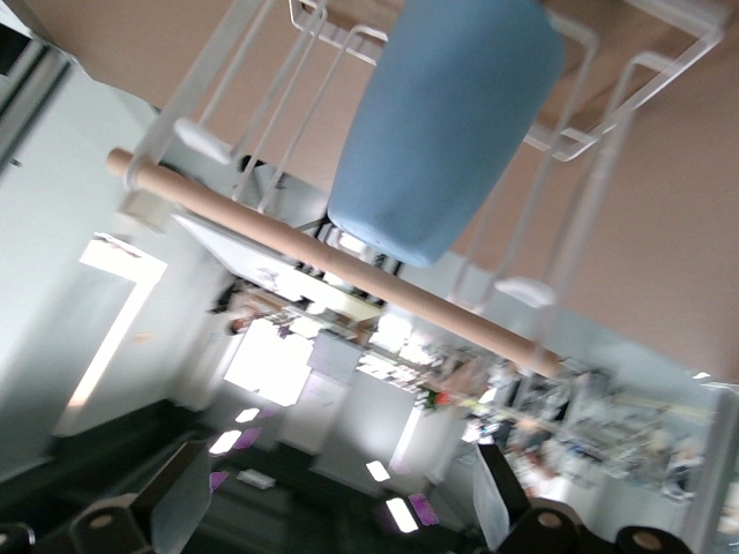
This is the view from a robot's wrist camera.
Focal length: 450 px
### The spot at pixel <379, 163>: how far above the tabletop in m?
0.127

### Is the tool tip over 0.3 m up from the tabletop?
no

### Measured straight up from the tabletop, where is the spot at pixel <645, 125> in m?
0.000

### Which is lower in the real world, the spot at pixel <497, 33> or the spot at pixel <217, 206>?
spot at pixel <497, 33>

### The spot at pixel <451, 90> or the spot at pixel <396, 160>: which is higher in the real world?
spot at pixel <396, 160>

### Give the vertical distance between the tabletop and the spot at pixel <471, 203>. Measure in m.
0.122

